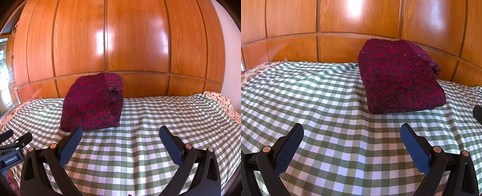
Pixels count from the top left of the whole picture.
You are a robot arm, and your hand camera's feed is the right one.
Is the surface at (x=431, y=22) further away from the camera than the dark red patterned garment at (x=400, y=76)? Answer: Yep.
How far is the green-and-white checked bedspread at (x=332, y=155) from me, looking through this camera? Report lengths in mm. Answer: Roughly 180 mm.
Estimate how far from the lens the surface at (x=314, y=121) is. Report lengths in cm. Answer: Roughly 23.4 cm.
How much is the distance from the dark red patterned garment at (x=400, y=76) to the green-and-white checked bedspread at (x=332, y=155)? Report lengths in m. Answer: Roughly 0.209 m.
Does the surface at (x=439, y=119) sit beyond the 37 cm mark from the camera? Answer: Nope.
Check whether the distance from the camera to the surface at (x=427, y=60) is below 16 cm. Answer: Nope.
